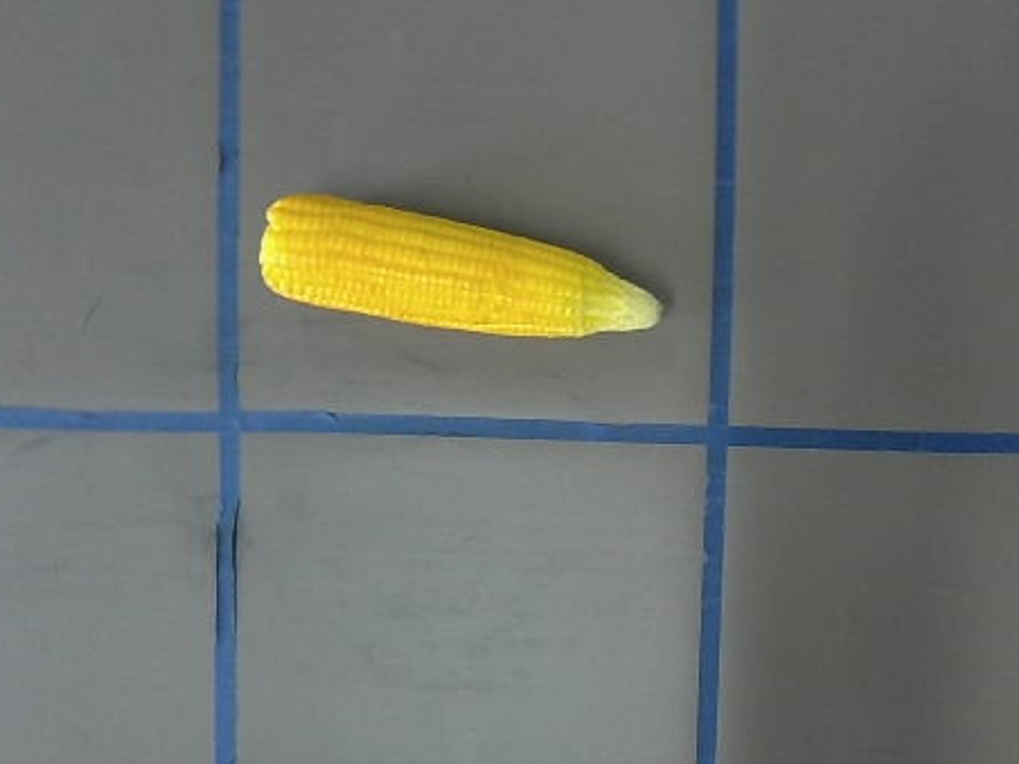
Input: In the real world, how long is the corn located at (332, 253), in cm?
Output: 18.1 centimeters
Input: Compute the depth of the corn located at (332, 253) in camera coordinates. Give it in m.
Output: 0.459 meters
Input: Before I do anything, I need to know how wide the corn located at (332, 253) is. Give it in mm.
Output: 46 millimeters
